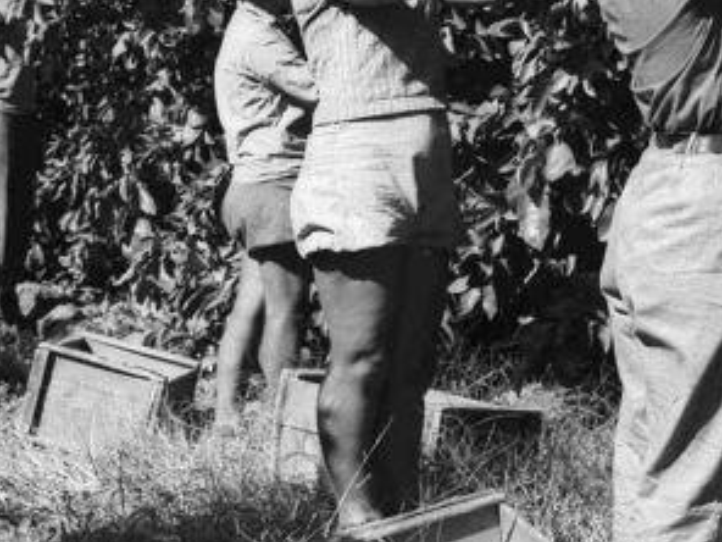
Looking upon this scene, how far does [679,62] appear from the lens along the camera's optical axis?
2.92 metres

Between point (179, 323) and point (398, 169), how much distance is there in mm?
2852

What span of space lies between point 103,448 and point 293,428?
637 millimetres

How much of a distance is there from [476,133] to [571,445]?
2.91ft

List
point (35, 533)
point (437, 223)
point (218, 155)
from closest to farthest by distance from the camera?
point (437, 223), point (35, 533), point (218, 155)

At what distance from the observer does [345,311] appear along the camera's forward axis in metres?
3.73

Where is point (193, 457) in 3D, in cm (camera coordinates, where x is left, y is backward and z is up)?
(43, -473, -48)

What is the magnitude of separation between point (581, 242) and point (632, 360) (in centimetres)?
177

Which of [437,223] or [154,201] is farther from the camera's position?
[154,201]

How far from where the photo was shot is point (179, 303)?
643 cm

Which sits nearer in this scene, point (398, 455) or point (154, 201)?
point (398, 455)

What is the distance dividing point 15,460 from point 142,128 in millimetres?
1816

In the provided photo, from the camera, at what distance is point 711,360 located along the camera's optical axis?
2.91 m

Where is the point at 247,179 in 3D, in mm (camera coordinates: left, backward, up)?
(306, -4906, 249)

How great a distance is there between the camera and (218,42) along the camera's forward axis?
20.8ft

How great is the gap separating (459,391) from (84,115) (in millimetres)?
2442

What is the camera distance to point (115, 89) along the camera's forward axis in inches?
266

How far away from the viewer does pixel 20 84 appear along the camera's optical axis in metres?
6.77

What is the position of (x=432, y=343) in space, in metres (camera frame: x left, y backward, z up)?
(-0.15, -3.86, -0.15)

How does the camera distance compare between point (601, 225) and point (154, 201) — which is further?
point (154, 201)

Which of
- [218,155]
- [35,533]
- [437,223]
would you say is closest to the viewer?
[437,223]

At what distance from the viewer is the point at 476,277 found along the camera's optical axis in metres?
5.07

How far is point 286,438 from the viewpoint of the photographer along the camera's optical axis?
4749 mm
